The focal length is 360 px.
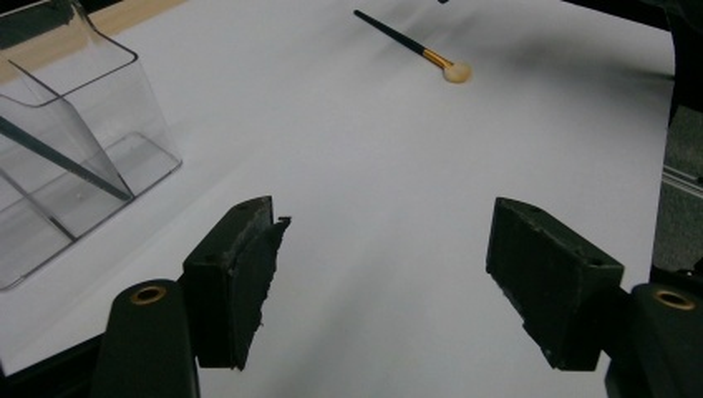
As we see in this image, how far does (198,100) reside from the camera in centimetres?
30.8

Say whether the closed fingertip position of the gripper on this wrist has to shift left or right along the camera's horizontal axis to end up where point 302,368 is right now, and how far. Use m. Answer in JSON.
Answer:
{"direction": "left", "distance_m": 0.035}

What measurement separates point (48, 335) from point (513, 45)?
0.46 m

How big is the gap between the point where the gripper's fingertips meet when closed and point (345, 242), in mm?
122

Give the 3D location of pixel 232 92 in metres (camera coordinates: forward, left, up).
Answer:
(0.318, 0.105, 0.095)

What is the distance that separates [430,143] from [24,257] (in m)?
0.28

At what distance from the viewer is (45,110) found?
0.17 meters

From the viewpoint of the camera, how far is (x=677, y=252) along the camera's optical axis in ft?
3.38

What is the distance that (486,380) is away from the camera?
188 millimetres

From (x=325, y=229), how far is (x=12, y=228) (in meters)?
0.17

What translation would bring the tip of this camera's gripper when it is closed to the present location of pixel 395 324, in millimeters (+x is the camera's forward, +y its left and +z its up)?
(90, -15, -63)

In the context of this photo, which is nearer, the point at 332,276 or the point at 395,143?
the point at 332,276

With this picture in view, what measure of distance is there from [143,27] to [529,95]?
39.6 centimetres

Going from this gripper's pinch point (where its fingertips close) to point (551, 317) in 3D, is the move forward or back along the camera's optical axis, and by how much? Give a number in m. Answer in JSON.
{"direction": "back", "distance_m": 0.038}

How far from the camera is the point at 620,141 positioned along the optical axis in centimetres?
31.0

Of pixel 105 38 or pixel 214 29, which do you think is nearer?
pixel 105 38

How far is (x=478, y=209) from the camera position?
0.26 m

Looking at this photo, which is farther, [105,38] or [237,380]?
[105,38]

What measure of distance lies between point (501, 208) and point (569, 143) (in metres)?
0.26

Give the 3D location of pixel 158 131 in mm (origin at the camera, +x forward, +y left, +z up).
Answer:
(230, 124, 43)

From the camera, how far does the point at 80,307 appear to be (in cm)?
19.8

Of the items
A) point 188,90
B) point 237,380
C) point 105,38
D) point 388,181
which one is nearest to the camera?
point 237,380

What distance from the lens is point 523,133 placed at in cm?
30.9

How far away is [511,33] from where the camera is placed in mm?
408

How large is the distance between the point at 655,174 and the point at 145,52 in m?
0.47

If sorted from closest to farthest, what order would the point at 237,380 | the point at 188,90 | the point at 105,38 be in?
1. the point at 237,380
2. the point at 105,38
3. the point at 188,90

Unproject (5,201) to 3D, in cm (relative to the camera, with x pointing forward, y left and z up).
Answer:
(17.6, 17.0, -0.1)
